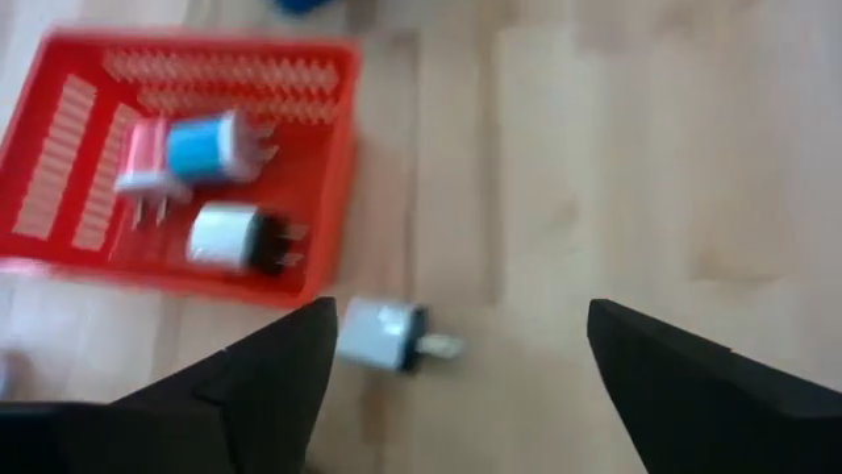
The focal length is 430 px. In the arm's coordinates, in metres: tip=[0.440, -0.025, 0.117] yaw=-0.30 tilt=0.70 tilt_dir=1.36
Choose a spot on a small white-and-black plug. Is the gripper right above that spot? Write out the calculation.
Small white-and-black plug: at (383, 333)
Where the gripper would land: (462, 353)
Error right in the image: about -0.033 m
Error up in the image: about 0.006 m
Image right, in the arm's axes = (cos(yaw), sin(yaw)) = (cos(-0.30), sin(-0.30)) = (0.955, -0.296)
Image up, in the arm's axes = (-sin(yaw), cos(yaw)) = (0.296, 0.955)
Move = error right * image right + error up * image up = -0.033 * (0.955, -0.296) + 0.006 * (0.296, 0.955) = (-0.030, 0.015) m
Goal = tip + move = (0.440, -0.025) + (-0.030, 0.015) = (0.410, -0.010) m
Length of the move = sqrt((-0.030)^2 + 0.015^2) = 0.034 m
Lined up (within 0.02 m)? 0.034 >= 0.02, so no
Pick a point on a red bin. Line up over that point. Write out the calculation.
Red bin: at (78, 157)
Where the gripper would land: (462, 353)
Error right in the image: about -0.198 m
Error up in the image: about 0.098 m
Image right, in the arm's axes = (cos(yaw), sin(yaw)) = (cos(-0.30), sin(-0.30)) = (0.955, -0.296)
Image up, in the arm's axes = (-sin(yaw), cos(yaw)) = (0.296, 0.955)
Move = error right * image right + error up * image up = -0.198 * (0.955, -0.296) + 0.098 * (0.296, 0.955) = (-0.160, 0.152) m
Goal = tip + move = (0.440, -0.025) + (-0.160, 0.152) = (0.280, 0.127) m
Length of the move = sqrt((-0.160)^2 + 0.152^2) = 0.221 m
Lined up before moving (within 0.02 m)? 0.221 >= 0.02, so no
